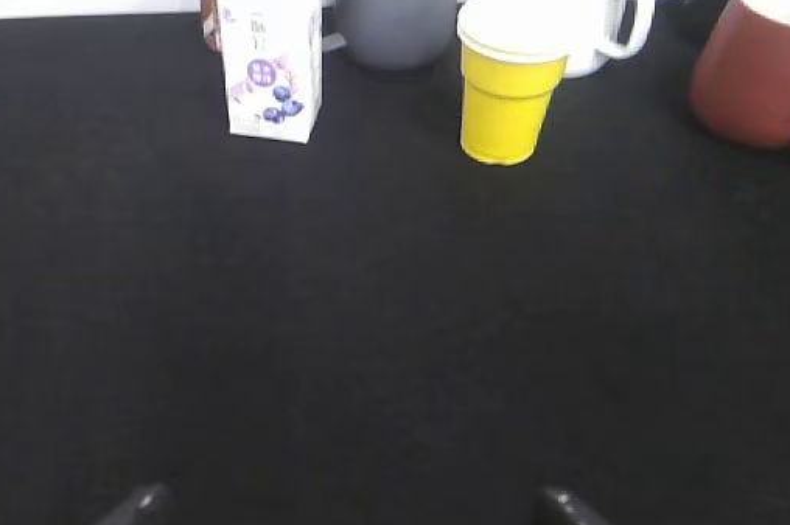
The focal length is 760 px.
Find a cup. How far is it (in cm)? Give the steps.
Location: (515, 39)
Edges: (465, 79), (560, 79)
Size in the image = 560 − 465 = 95 px
Real size ≈ 5.3 cm
Distance from the camera = focal length × real size / size in the image = 760 × 5.3 / 95 = 42.4 cm
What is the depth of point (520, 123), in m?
0.45
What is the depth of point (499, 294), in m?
0.39
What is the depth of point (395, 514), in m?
0.31
